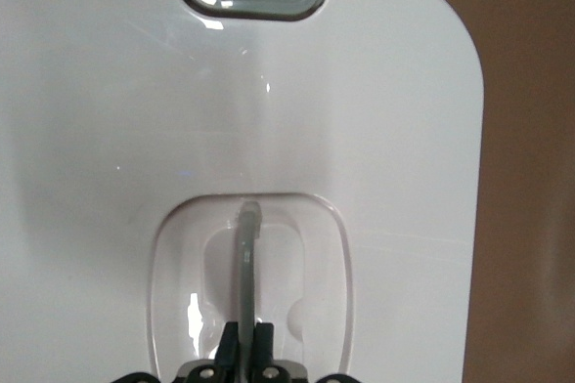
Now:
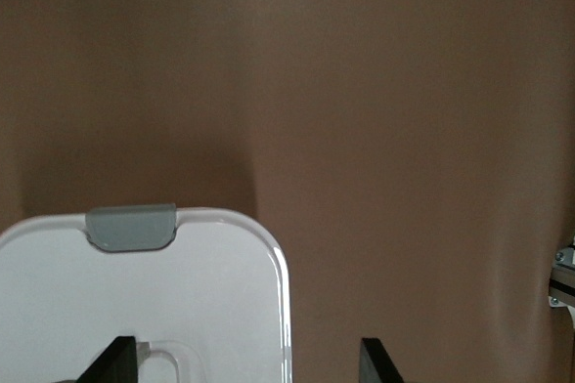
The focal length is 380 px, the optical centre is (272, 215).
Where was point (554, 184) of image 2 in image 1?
out of view
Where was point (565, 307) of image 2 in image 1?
out of view
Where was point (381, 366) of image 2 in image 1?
on the gripper
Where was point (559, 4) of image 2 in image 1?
out of view
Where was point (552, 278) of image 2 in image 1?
out of view
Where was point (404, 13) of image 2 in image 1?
out of view
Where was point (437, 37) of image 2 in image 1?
out of view
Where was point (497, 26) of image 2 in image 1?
out of view
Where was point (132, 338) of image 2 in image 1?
on the gripper
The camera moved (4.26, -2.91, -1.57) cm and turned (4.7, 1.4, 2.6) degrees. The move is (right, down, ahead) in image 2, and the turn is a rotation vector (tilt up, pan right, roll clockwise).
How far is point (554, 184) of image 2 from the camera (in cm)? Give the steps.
Match in image 1: out of view, so can't triangulate
Estimated depth ~ 47.6 cm
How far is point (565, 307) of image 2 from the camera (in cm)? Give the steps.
Match in image 1: out of view, so can't triangulate
Estimated depth ~ 50.5 cm
